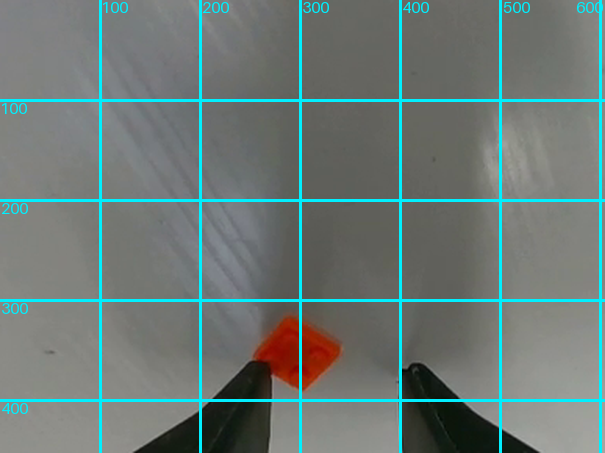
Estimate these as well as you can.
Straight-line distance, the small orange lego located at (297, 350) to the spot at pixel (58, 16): 9 cm.
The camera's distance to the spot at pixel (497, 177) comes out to 13 cm.
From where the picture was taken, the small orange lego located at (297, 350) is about 15 cm away.
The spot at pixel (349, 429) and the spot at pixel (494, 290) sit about 6 cm from each other.
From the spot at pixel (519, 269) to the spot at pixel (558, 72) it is 4 cm.
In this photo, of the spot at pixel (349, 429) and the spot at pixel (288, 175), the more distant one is the spot at pixel (349, 429).
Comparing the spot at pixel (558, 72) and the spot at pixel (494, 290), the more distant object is the spot at pixel (494, 290).
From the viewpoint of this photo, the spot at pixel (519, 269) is 13 cm away.
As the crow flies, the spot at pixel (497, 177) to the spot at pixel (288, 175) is 4 cm.
